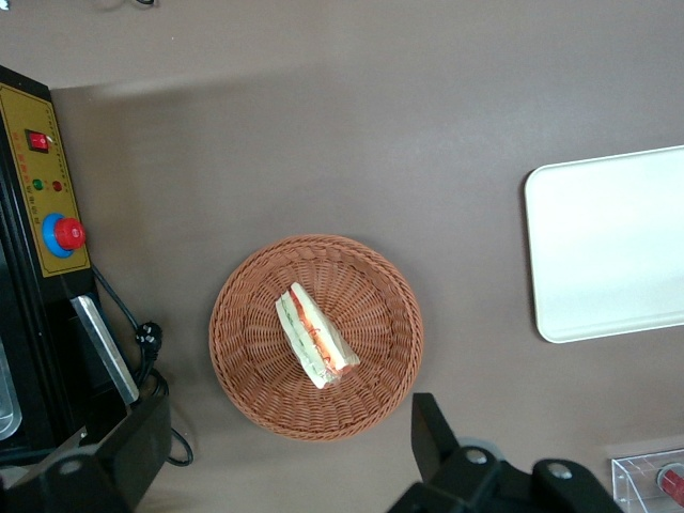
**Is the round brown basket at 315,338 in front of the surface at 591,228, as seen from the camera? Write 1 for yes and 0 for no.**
1

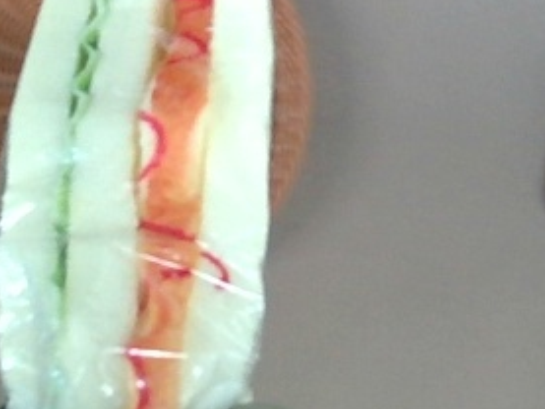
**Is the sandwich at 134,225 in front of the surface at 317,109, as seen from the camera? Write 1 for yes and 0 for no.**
1

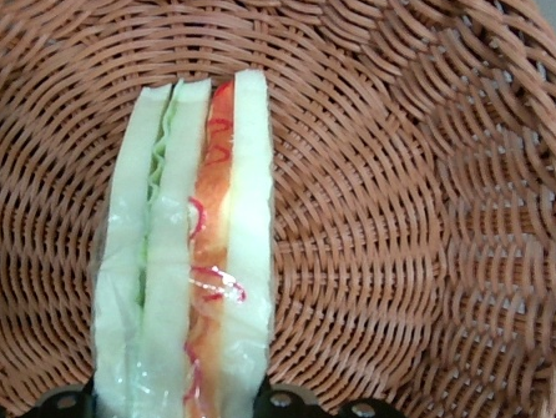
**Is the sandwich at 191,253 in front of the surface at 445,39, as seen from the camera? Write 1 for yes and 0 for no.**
1

